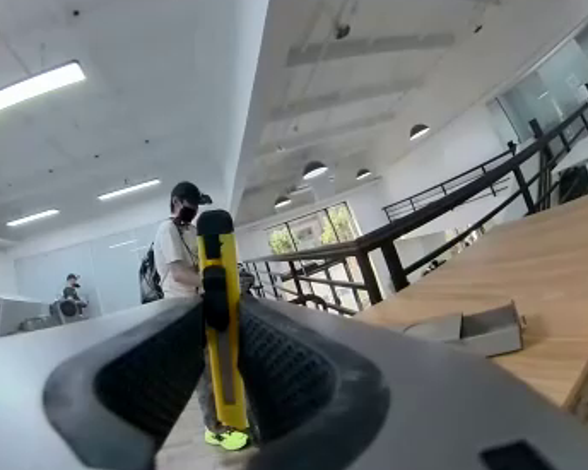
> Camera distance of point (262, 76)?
147.2 centimeters
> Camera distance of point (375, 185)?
870.3 centimeters
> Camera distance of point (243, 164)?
309.6 centimeters
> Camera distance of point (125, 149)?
398.4 centimeters
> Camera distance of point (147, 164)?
497.8 centimeters
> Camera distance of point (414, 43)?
431.4 centimeters
